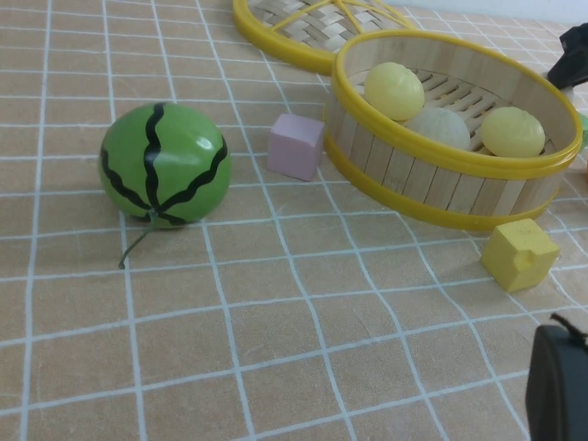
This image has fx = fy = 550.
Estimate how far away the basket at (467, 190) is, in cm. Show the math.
Real size ≈ 19.4 cm
Edge pixels: (331, 93), (565, 171)
Size in pixels = √((565 - 331)² + (171 - 93)²) = 247 px
Distance from the camera = focal length · real size / size in pixels = 550 · 19.4 / 247 = 43.2 cm
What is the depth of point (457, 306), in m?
0.37
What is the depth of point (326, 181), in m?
0.44
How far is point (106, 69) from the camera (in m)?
0.48
